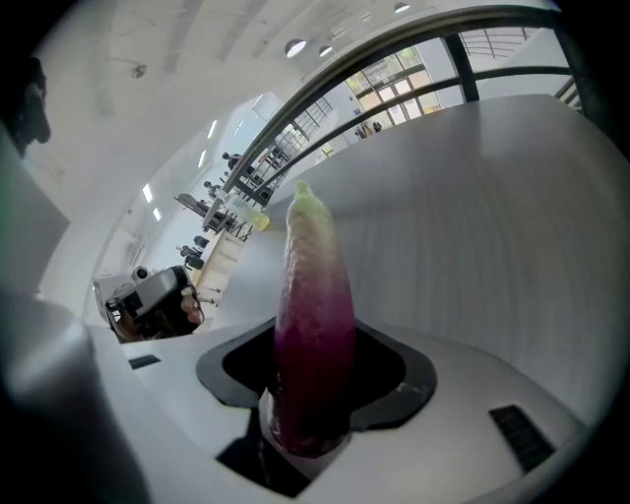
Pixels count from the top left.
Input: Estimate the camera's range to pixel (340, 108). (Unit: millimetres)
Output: 4694mm
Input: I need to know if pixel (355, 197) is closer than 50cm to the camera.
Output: yes
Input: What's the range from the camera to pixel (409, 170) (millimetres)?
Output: 244mm
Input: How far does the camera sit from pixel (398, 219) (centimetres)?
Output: 21.5cm
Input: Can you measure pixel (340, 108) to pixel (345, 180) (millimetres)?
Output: 6880mm
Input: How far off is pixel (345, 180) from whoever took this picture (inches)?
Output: 14.6in
